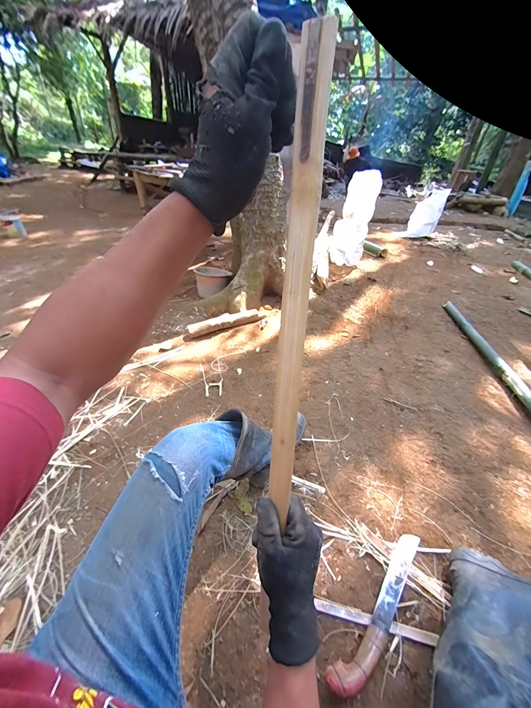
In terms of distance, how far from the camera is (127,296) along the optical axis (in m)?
0.24

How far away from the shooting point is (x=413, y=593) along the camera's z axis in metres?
0.58

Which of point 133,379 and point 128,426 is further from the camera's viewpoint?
point 133,379

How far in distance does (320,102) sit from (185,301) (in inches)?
71.02

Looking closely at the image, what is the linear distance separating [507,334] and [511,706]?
1464 mm

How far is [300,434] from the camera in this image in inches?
34.12

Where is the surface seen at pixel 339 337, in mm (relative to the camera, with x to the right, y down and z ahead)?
(396, -89, 1446)

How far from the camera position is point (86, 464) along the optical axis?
0.87 m

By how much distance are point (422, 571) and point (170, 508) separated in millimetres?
600

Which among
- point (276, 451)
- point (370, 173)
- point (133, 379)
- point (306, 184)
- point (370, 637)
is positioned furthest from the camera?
point (370, 173)

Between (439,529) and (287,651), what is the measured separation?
1.965ft

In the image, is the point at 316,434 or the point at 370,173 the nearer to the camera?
the point at 316,434

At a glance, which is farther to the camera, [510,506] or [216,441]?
[510,506]

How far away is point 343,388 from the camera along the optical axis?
1.10m

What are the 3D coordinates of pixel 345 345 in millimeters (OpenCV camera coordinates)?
(401, -41, 1369)

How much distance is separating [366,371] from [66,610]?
3.656 ft

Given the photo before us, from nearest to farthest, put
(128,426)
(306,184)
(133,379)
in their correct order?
(306,184), (128,426), (133,379)

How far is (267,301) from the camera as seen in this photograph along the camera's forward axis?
75.52 inches

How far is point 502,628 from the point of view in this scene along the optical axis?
0.47m

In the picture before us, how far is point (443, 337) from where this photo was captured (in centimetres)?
135.9

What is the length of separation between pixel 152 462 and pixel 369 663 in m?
0.53

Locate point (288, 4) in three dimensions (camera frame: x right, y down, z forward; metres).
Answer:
(0.131, -1.955, 1.520)

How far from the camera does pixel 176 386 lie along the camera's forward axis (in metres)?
1.16
